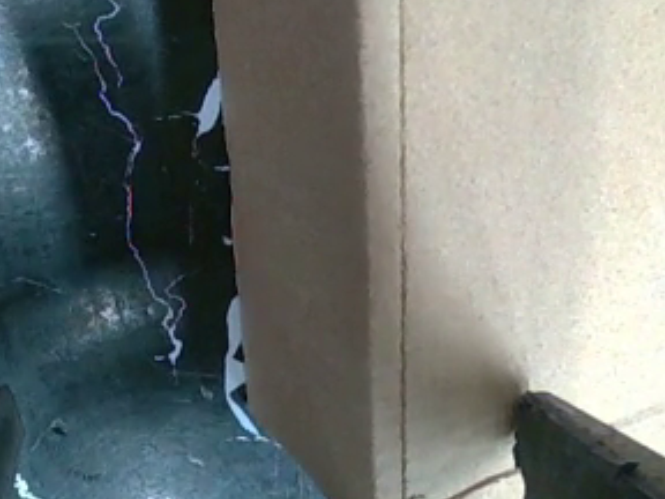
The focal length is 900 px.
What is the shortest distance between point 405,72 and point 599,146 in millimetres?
38

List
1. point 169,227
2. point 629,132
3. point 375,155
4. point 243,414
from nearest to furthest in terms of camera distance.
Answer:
1. point 375,155
2. point 629,132
3. point 169,227
4. point 243,414

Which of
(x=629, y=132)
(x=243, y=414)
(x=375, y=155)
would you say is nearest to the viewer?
(x=375, y=155)

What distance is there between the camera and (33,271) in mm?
152

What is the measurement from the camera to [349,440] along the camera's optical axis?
141mm

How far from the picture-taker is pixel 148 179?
0.516 feet

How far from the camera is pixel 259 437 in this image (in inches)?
7.44

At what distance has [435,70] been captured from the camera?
0.119 meters

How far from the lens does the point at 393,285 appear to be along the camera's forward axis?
0.417 feet

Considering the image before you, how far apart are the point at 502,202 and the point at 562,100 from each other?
16 mm

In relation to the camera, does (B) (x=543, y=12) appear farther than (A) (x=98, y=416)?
No

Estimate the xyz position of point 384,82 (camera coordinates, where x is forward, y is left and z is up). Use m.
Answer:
(0.116, -0.006, 0.021)

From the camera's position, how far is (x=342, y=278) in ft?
0.432

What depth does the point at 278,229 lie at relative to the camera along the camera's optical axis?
0.484 feet

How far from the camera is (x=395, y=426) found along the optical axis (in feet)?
0.445

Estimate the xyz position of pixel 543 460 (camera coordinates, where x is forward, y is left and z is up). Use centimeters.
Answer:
(13.6, -3.1, -3.2)

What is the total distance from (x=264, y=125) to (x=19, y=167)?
0.041 meters

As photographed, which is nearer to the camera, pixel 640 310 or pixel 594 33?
pixel 594 33

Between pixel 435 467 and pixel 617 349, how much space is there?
0.039m

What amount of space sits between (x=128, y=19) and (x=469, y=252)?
0.067 meters

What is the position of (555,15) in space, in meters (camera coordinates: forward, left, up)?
(0.126, -0.030, 0.032)

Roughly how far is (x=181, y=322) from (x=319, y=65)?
0.066 meters

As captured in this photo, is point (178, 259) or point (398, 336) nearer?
point (398, 336)
